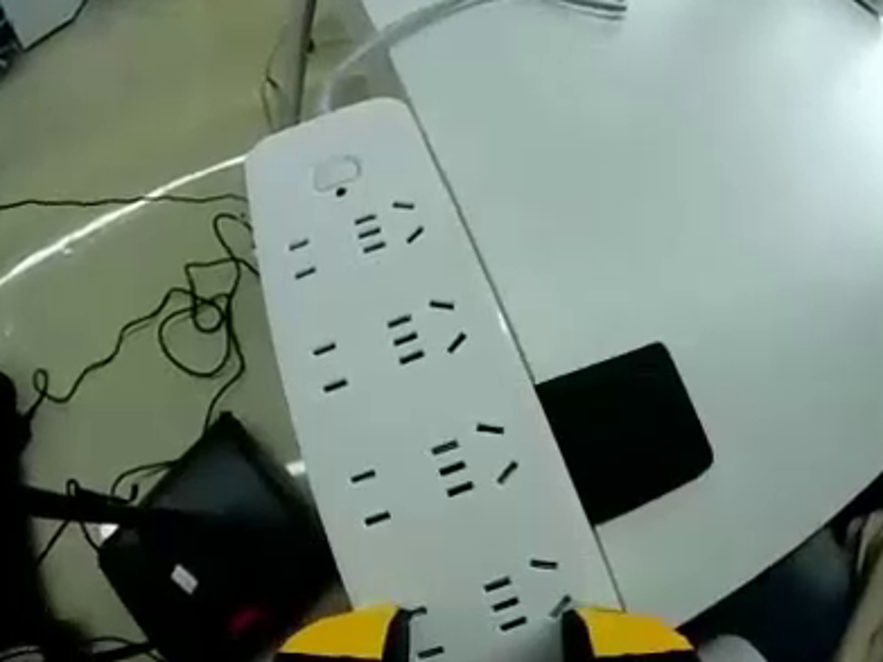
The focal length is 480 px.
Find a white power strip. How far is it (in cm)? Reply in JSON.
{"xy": [452, 516], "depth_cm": 13.0}
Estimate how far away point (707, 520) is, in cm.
14.8
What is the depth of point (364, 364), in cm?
14.1
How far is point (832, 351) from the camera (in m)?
0.176
